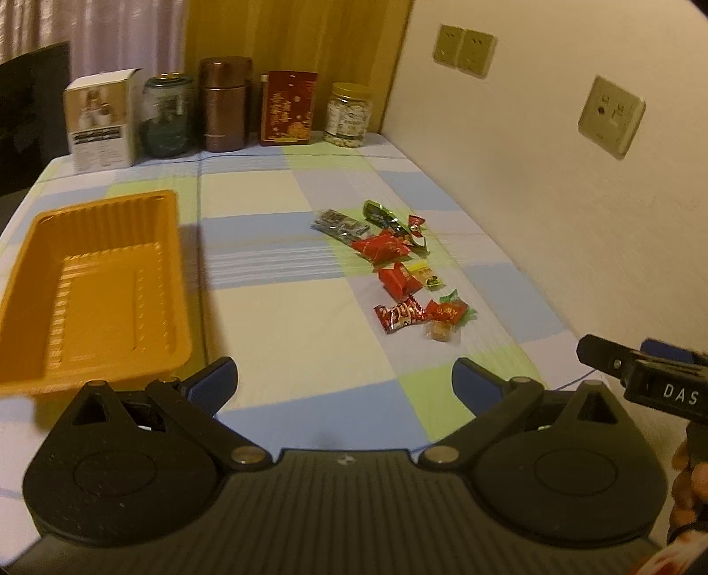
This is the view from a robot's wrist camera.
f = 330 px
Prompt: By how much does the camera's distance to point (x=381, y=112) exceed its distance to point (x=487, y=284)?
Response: 0.341m.

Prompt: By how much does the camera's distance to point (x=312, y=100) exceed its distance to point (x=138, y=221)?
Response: 0.252m.

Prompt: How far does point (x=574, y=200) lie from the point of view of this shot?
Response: 0.379m.

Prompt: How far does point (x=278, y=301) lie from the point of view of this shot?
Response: 0.359m.

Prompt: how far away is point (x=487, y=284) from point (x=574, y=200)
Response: 0.183m.

